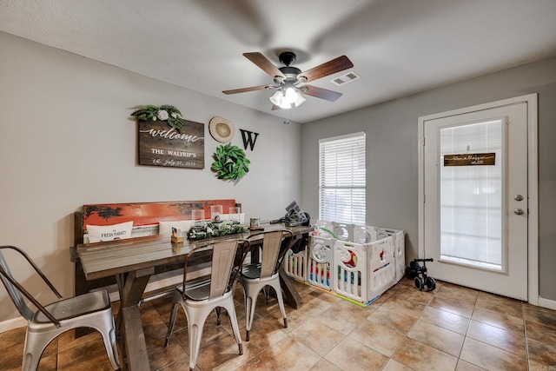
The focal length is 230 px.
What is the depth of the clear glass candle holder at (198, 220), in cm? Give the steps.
Opposite edges: (198, 209), (198, 229)
Physical span ≈ 20.3 cm
Apparent span = 229 - 209 = 20 px
Depth = focal length · physical span / apparent span = 230 · 20.3 / 20 = 233.4 cm
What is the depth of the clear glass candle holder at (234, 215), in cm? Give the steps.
Opposite edges: (235, 205), (235, 223)
Physical span ≈ 22.1 cm
Apparent span = 223 - 205 = 18 px
Depth = focal length · physical span / apparent span = 230 · 22.1 / 18 = 282.4 cm
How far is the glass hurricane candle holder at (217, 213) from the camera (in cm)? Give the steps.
Opposite edges: (216, 204), (216, 222)
Physical span ≈ 18.6 cm
Apparent span = 222 - 204 = 18 px
Depth = focal length · physical span / apparent span = 230 · 18.6 / 18 = 237.7 cm
